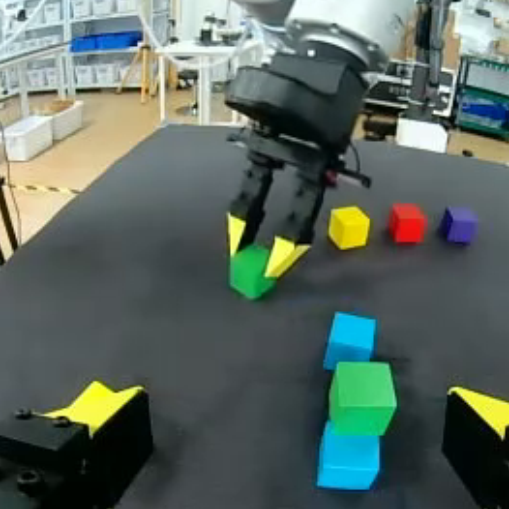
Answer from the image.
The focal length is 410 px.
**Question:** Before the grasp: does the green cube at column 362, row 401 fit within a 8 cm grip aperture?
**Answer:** Yes.

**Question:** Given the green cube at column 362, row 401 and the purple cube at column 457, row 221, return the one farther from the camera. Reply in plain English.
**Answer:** Between the green cube at column 362, row 401 and the purple cube at column 457, row 221, the object deeper in the scene is the purple cube.

